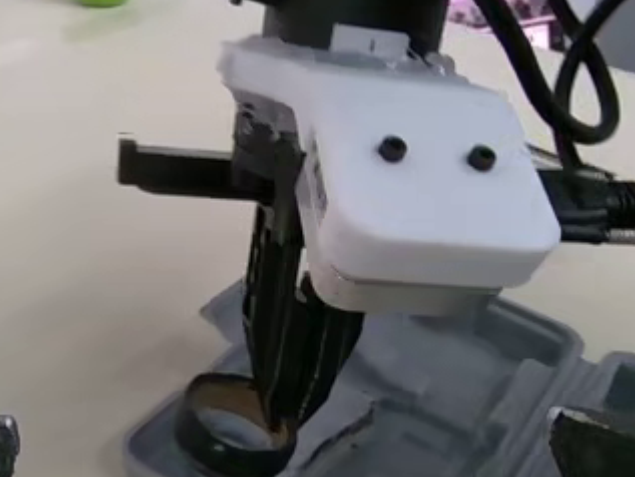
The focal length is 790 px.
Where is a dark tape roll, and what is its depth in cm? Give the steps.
Pixel: (231, 463)
Edges: (188, 386), (274, 476)
Span in pixels = √((274 − 188)² + (476 − 386)²) = 124 px
Actual span ≈ 4.2 cm
Depth = focal length × actual span / span in pixels = 790 × 4.2 / 124 = 26.8 cm
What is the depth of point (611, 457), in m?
0.09
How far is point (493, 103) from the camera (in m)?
0.16
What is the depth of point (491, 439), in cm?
30.6
